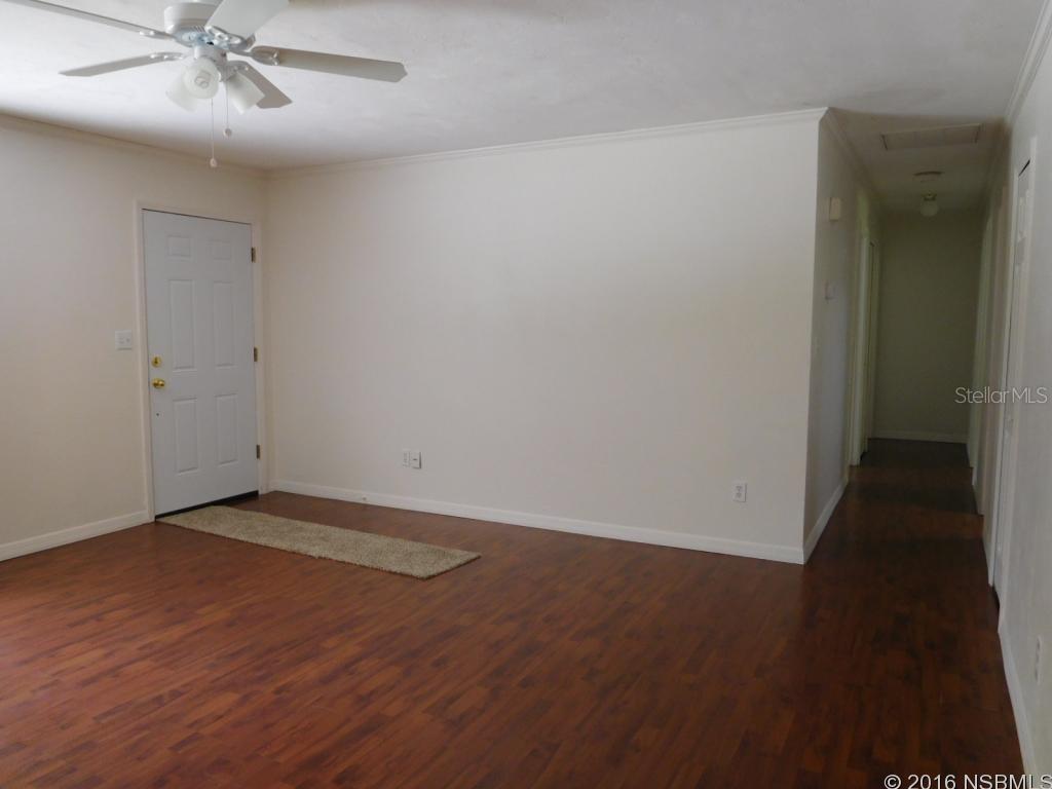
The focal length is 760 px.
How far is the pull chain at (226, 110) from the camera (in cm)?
258.3
